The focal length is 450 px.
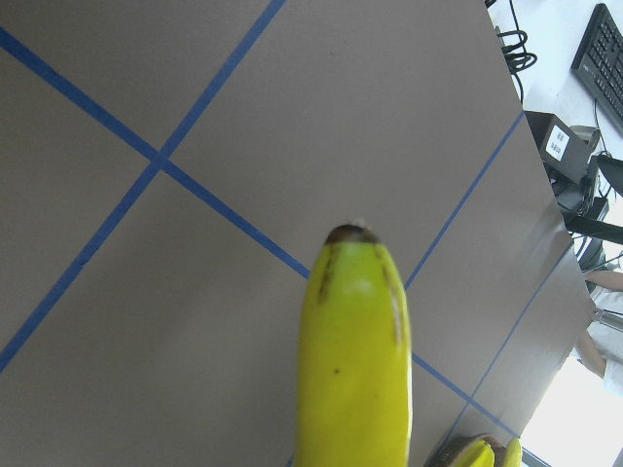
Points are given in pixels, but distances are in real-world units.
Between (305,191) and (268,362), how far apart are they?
20.4 centimetres

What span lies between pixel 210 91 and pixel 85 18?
0.104 meters

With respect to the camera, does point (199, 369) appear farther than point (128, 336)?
Yes

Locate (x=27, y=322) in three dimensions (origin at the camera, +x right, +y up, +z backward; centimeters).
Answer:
(-22.0, -6.8, -34.9)

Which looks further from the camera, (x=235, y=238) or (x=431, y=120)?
(x=431, y=120)

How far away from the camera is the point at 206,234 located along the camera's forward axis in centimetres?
42.1

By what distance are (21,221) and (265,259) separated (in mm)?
221

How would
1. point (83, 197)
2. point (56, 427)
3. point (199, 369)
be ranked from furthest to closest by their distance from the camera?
point (199, 369), point (56, 427), point (83, 197)

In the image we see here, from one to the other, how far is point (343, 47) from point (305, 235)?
197 mm

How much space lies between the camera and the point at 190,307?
17.14 inches

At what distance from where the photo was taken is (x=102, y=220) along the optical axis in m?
0.360

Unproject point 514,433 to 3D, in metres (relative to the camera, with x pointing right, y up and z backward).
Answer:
(0.502, -0.491, -1.116)

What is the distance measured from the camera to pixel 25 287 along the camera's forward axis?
34.1 centimetres

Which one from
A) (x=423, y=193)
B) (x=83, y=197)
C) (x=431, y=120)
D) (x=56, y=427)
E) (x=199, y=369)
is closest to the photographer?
(x=83, y=197)

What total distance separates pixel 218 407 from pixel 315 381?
1.333 feet

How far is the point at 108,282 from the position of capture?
379 mm

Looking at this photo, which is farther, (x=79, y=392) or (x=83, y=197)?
(x=79, y=392)

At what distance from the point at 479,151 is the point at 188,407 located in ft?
1.661

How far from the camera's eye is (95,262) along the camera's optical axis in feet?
1.204

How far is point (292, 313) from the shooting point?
521mm

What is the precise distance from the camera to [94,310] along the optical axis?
14.91 inches

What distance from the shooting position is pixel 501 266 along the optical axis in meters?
0.799

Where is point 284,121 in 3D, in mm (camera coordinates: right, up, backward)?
(-26, 110, -433)
